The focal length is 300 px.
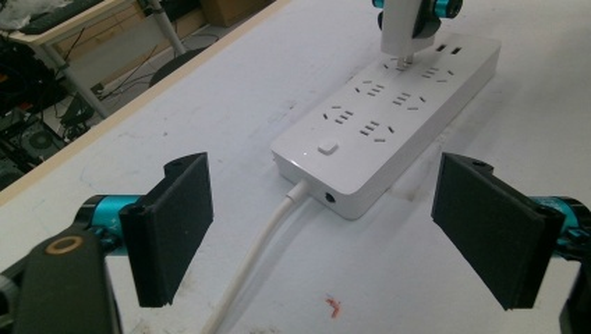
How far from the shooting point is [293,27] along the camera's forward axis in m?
0.503

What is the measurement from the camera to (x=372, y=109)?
244 mm

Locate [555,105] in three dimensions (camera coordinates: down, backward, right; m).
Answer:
(-0.050, -0.242, 0.212)

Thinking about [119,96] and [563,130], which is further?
[119,96]

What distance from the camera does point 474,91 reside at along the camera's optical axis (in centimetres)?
26.4

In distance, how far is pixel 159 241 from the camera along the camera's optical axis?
7.1 centimetres

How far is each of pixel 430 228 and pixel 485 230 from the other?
4.62 inches

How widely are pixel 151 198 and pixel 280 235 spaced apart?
0.483ft

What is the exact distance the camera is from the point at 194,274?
206 mm

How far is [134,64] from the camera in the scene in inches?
112.87

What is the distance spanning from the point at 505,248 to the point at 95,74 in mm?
2413

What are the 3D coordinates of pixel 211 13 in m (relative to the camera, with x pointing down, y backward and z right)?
(-1.717, -3.360, -0.930)

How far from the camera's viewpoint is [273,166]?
0.878 ft

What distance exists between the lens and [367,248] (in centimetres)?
19.0

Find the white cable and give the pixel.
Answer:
[254, 262]

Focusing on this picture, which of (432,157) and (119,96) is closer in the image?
(432,157)

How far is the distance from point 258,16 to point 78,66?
72.52 inches
